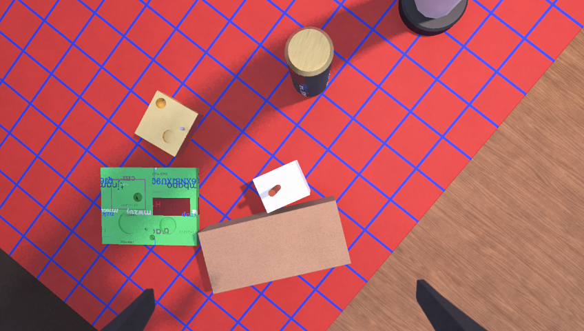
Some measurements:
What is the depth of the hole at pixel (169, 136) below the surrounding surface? About 0.5 centimetres.
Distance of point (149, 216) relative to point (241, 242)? About 15.8 centimetres.
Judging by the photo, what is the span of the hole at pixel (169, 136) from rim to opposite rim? About 2.0 centimetres.
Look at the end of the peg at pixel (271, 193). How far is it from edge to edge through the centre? About 0.8 centimetres.
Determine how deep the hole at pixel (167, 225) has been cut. About 0.6 centimetres.
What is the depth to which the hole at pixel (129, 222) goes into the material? About 0.4 centimetres.
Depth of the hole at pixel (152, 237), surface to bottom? About 0.9 centimetres.
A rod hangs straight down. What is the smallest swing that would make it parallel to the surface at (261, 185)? About 90 deg.
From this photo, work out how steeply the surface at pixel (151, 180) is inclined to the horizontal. About 0 deg.
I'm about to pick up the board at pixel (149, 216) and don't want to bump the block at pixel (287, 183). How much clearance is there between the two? About 9.4 centimetres.
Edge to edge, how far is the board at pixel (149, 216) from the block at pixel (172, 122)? About 1.6 centimetres.
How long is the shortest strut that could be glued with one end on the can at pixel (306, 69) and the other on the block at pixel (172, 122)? About 14.4 centimetres.
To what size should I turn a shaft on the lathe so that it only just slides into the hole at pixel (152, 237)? About 0.9 centimetres.
